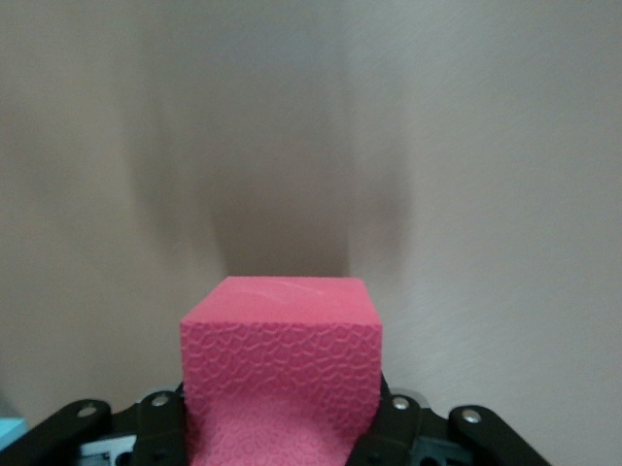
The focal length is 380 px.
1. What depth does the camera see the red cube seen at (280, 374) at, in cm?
10 centimetres.
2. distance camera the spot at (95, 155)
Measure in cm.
21 centimetres.
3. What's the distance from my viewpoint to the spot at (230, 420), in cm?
11 centimetres.
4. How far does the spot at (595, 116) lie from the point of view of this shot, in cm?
17 centimetres.
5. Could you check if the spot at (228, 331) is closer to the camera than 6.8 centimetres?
No.
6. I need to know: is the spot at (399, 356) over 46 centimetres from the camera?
No.
